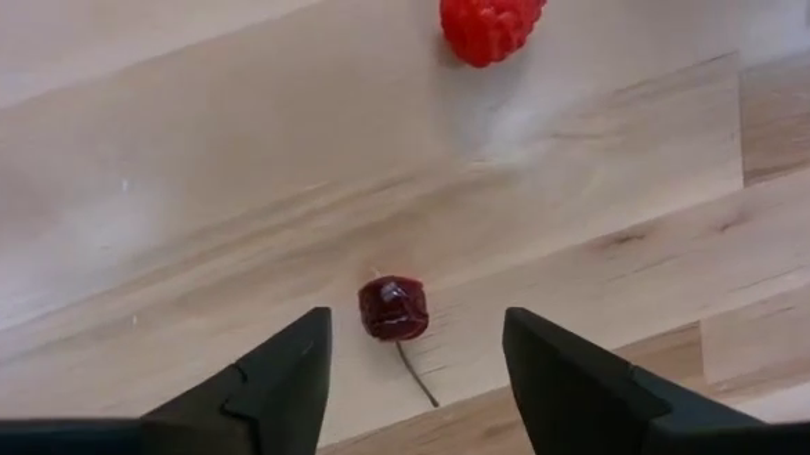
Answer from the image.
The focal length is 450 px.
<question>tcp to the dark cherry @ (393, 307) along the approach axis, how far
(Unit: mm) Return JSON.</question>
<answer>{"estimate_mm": 18}</answer>
